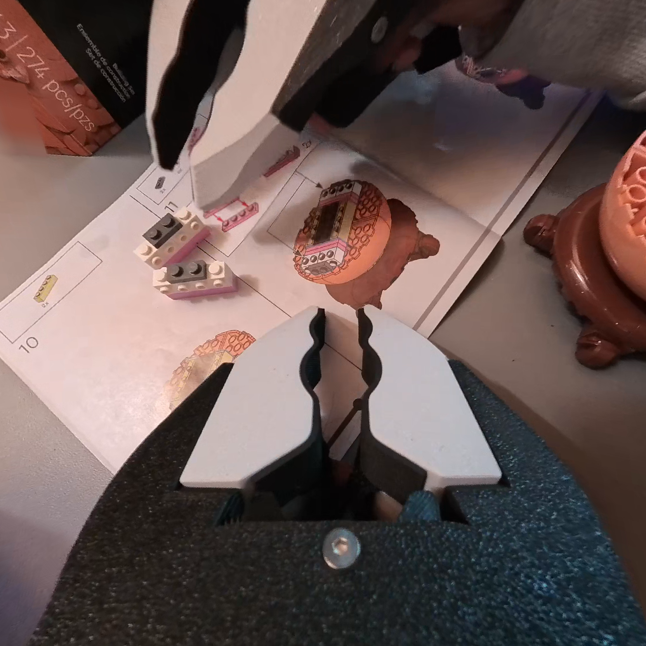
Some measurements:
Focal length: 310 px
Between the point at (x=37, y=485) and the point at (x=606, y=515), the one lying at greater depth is the point at (x=37, y=485).
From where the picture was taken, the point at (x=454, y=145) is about 6.7 inches away.
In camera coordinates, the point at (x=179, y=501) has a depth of 2.4 inches.
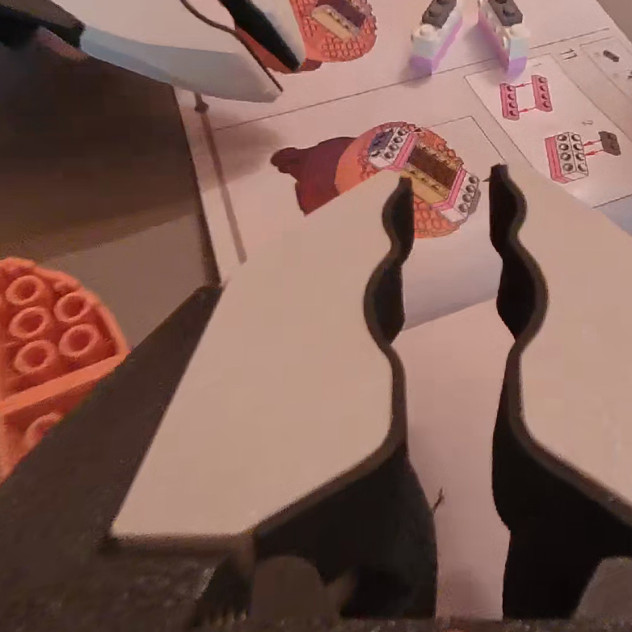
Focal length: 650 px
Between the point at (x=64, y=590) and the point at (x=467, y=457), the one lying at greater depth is the point at (x=467, y=457).
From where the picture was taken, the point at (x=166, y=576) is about 2.7 inches away.
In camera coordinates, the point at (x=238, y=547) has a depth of 2.7 inches.
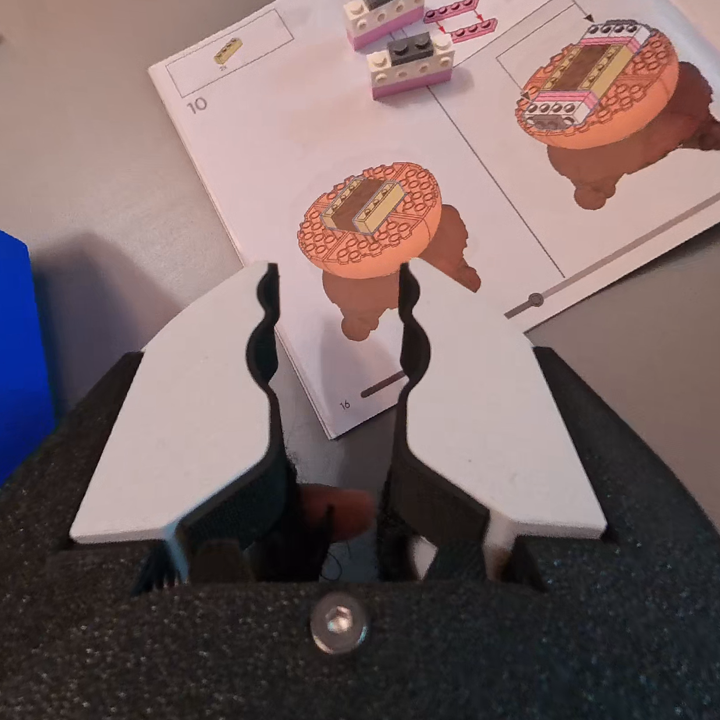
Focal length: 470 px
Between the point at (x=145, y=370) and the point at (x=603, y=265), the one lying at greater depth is the point at (x=603, y=265).
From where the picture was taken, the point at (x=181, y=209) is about 7.1 inches away.
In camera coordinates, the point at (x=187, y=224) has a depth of 7.0 inches.
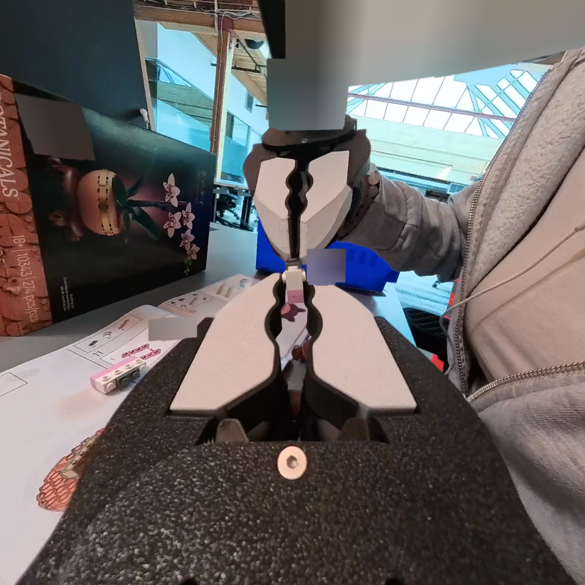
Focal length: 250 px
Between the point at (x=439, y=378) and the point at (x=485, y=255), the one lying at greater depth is the point at (x=485, y=255).
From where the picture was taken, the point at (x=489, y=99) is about 175.5 inches away.
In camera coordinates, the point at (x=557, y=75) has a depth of 7.5 inches.
